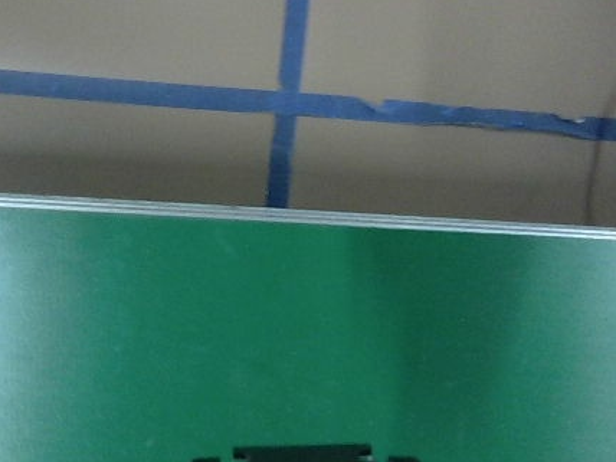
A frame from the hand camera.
The spot at pixel 199,43 is at a depth of 11.2 inches.
Seen from the camera, the spot at pixel 586,110 lies at a depth of 12.2 inches.
Between the spot at pixel 311,390 and the spot at pixel 451,202, the one more in the foreground is the spot at pixel 311,390.
The camera sees the spot at pixel 68,399 at a depth of 9.1 inches.
The depth of the spot at pixel 410,433 is 9.8 inches.
The distance between the lens and the spot at pixel 367,387 is 9.6 inches.
